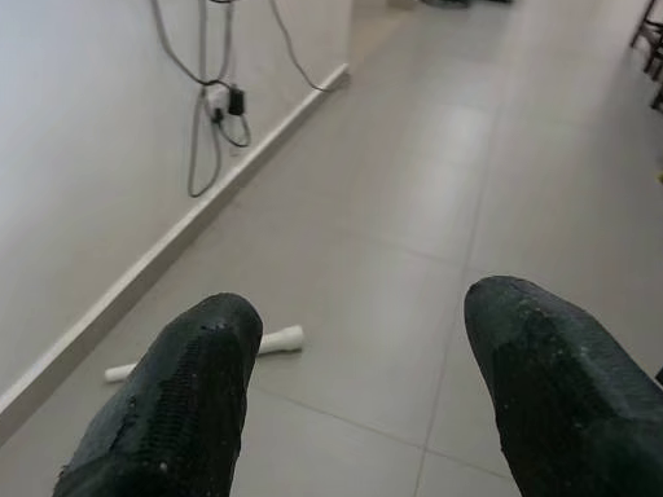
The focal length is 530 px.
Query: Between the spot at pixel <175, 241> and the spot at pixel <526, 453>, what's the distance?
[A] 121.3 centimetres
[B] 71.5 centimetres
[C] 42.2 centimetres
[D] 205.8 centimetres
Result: [A]
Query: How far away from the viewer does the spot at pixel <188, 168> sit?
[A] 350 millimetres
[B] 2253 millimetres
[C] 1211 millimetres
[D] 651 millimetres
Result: [C]
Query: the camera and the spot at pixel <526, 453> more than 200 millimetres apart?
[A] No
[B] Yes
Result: [A]
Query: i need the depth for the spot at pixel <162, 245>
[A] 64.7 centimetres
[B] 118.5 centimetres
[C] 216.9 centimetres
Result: [B]
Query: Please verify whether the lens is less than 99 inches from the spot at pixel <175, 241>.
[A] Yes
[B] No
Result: [A]
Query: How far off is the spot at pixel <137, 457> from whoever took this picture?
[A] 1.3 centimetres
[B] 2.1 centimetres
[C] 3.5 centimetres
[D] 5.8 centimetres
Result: [D]
